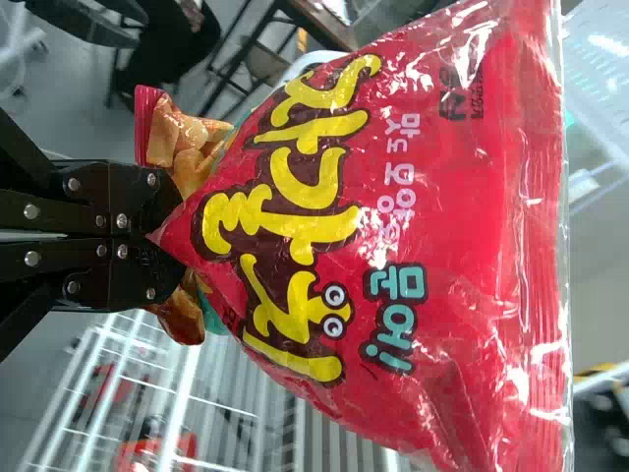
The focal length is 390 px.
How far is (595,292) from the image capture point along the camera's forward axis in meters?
1.398

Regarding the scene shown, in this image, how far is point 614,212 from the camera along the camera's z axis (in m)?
1.329

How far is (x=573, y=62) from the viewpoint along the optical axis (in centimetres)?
48.8

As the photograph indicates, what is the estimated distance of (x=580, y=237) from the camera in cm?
139.8

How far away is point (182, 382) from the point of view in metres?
0.319

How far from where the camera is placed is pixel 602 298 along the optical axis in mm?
1425

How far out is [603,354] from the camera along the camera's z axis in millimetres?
1714
